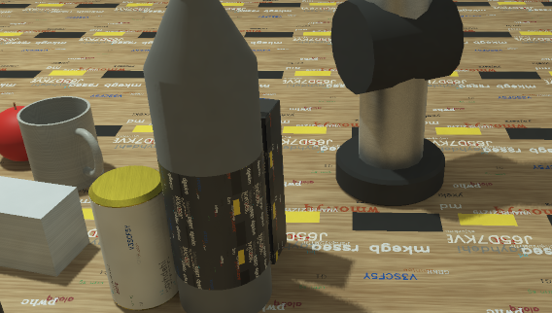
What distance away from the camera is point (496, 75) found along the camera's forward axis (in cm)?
104.7

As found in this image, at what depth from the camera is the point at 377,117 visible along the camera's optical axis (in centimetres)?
69.8

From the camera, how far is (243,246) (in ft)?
1.759

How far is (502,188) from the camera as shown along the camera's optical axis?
741 mm

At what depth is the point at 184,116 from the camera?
471 mm

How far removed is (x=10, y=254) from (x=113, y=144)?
270mm

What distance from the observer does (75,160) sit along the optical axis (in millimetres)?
767

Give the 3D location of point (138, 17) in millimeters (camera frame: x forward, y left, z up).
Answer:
(1421, 305, 309)

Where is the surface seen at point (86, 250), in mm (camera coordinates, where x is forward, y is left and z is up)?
(678, 199, -99)

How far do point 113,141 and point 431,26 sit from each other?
0.478m

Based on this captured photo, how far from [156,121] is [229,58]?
78 millimetres

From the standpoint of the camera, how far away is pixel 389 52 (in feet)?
2.075

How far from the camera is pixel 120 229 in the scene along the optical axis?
0.543m

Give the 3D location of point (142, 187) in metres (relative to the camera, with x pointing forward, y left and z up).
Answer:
(0.549, 0.115, -0.026)

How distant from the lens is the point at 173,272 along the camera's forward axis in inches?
23.27
